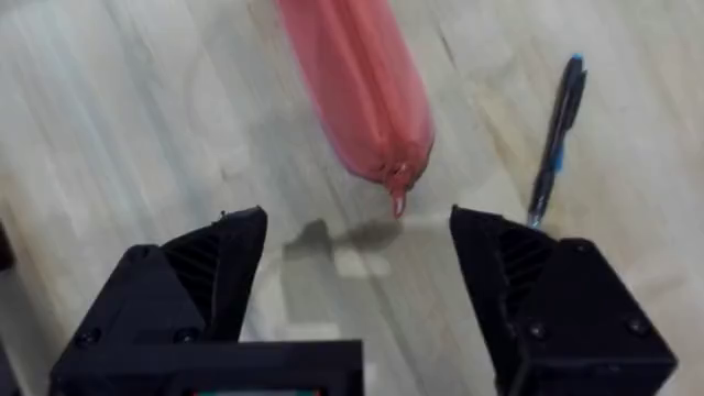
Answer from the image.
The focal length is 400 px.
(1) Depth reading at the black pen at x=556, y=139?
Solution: Around 313 mm.
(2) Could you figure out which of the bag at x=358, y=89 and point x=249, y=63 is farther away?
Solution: Point x=249, y=63 sits farther back.
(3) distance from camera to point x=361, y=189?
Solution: Around 328 mm.
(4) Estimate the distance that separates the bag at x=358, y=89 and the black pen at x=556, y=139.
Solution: Somewhere around 168 mm.
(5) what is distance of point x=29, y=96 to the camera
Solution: It's 347 mm away.
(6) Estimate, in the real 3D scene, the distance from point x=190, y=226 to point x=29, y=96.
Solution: Roughly 182 mm in a straight line.
